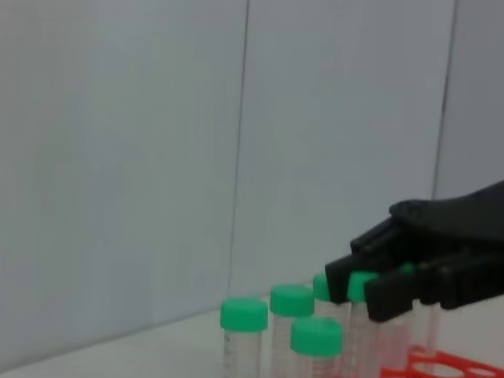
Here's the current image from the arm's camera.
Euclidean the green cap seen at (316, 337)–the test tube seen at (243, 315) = 1.4 inches.
